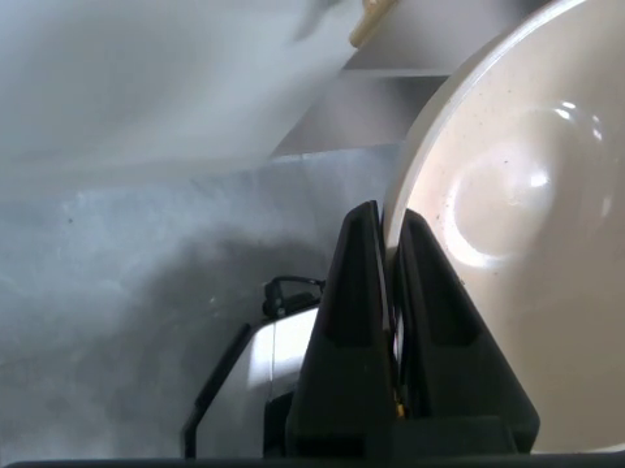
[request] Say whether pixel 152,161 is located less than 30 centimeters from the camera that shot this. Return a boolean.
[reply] false
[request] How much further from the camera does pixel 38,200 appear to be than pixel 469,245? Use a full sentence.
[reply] In this image, pixel 38,200 is behind pixel 469,245 by roughly 53.2 centimeters.
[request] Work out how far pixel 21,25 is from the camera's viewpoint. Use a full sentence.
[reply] From the viewpoint of this photo, pixel 21,25 is 23.5 centimeters away.
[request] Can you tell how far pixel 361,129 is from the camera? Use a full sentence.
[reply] From the viewpoint of this photo, pixel 361,129 is 74.2 centimeters away.
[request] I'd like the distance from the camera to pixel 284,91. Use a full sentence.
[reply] Pixel 284,91 has a depth from the camera of 39.9 centimeters.
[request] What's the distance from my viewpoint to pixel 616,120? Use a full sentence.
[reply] From the lens, pixel 616,120 is about 13.7 centimeters away.
